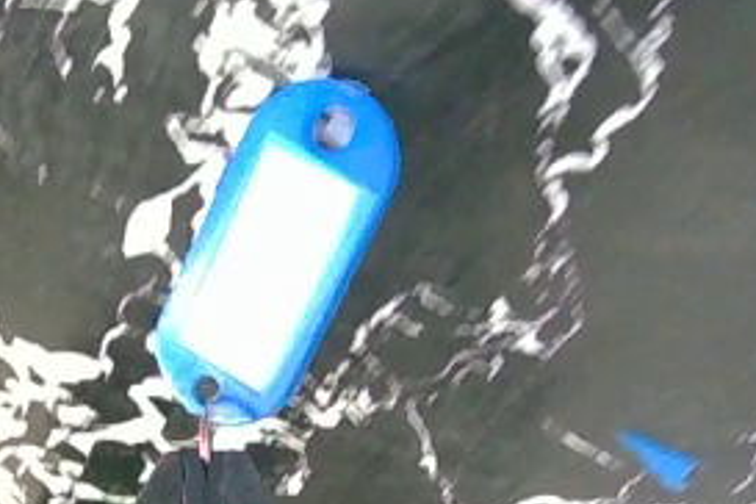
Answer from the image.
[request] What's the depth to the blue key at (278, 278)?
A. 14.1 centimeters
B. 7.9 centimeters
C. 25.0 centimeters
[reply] A
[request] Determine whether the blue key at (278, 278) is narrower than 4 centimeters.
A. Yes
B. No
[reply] A
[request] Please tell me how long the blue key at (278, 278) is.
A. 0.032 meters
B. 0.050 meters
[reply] B
